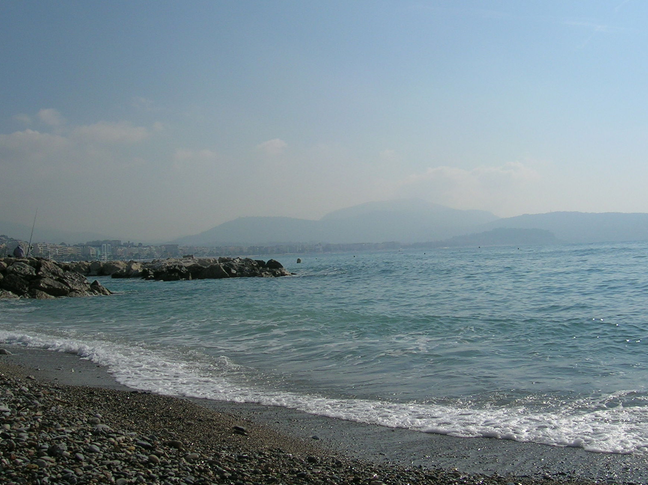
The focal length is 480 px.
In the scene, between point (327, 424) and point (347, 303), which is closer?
point (327, 424)

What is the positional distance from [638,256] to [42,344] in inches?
1784

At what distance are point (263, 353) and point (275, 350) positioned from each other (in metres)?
0.36

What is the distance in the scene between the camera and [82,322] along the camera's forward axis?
1734 centimetres

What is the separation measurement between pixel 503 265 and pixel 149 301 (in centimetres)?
2990

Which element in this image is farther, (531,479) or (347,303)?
(347,303)

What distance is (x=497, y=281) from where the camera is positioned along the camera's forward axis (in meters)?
26.5

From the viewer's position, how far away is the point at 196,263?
50523 mm

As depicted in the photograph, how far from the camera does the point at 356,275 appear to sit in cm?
4200

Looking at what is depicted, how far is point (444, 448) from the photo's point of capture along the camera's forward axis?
5.17 metres

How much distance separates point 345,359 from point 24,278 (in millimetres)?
24623

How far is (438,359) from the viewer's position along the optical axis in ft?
31.0

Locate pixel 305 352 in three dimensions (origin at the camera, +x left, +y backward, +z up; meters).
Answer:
(0.42, -10.81, -2.47)

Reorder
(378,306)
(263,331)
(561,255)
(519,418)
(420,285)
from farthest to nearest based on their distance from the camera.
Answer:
1. (561,255)
2. (420,285)
3. (378,306)
4. (263,331)
5. (519,418)

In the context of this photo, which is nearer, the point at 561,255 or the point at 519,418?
the point at 519,418

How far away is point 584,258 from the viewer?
4548 centimetres

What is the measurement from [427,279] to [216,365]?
75.6 ft

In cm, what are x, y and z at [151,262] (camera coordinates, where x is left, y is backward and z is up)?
(2236, -6416, -269)

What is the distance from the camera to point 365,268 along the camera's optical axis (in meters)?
52.5

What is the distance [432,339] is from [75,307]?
1756 cm

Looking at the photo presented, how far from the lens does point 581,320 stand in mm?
12746

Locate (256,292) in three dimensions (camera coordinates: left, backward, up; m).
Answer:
(3.91, -28.32, -2.92)

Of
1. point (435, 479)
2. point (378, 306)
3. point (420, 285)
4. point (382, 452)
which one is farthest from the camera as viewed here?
point (420, 285)
